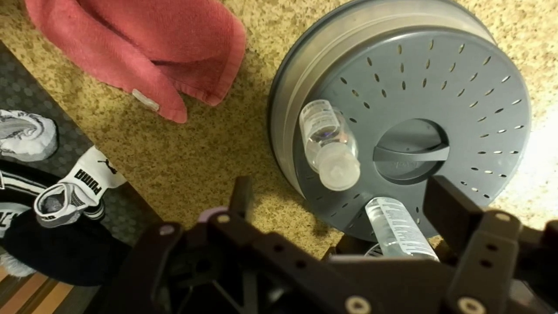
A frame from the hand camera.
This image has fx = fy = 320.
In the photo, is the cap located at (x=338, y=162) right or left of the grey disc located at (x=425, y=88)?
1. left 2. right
1
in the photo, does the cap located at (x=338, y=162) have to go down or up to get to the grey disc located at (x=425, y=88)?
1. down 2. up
2
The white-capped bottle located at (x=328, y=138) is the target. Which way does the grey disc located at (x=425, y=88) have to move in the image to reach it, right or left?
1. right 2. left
2
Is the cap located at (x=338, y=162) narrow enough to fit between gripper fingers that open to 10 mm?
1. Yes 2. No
2
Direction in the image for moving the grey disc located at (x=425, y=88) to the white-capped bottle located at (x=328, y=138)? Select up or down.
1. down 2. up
1
